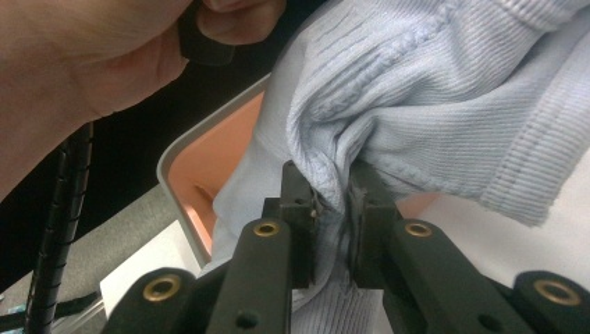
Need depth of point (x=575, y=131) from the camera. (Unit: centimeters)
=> ~7.2 centimeters
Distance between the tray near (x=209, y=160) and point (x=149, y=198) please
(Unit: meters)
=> ~1.170 meters
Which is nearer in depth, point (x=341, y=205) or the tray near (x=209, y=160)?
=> point (x=341, y=205)
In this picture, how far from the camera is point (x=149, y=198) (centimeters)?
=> ~134.0 centimeters
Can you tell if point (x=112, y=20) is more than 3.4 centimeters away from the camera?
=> yes
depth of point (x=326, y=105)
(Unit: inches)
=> ~3.4 inches
